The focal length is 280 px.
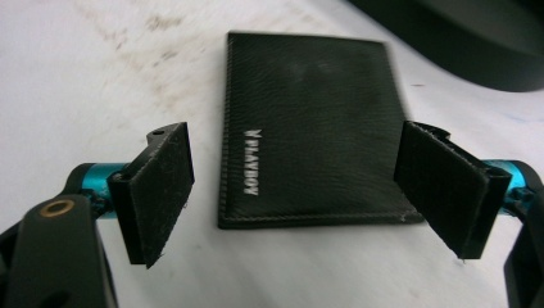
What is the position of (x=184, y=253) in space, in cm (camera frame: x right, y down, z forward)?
(-3.6, 4.2, 11.6)

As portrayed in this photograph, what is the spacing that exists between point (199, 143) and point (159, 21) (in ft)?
0.323

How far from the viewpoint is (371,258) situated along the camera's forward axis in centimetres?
12.3

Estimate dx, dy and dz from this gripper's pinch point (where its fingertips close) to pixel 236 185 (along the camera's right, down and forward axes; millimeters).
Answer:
(-24, 7, 11)

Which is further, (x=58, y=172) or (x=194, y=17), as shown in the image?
(x=194, y=17)

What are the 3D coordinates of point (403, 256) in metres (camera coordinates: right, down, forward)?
(0.060, 0.046, 0.125)

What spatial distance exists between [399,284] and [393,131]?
74mm

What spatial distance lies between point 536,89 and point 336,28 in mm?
139

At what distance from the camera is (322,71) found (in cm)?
16.2

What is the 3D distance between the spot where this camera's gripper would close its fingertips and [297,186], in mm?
16

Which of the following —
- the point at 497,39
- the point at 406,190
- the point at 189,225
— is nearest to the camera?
the point at 406,190

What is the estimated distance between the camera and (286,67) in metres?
0.160

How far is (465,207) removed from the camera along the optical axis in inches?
2.91

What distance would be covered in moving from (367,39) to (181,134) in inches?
5.66

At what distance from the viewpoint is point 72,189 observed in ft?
0.254

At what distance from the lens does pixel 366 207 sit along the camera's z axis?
12.5cm

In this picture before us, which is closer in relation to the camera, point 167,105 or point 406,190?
point 406,190

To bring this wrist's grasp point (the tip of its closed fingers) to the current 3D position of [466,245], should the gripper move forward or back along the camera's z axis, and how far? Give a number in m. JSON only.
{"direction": "back", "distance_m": 0.038}

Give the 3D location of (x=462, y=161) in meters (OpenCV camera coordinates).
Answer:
(0.052, 0.002, 0.075)

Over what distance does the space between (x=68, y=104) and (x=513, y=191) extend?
188mm

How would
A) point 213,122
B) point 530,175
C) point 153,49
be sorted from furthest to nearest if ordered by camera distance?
1. point 153,49
2. point 213,122
3. point 530,175

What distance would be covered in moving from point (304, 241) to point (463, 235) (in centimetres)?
6.4

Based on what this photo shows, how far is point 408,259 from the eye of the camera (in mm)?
125

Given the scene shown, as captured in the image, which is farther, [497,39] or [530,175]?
[497,39]

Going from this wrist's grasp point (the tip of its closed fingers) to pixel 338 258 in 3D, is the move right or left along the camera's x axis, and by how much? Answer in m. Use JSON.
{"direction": "right", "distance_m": 0.020}

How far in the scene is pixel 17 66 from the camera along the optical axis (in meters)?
0.153

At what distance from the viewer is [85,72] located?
15.6cm
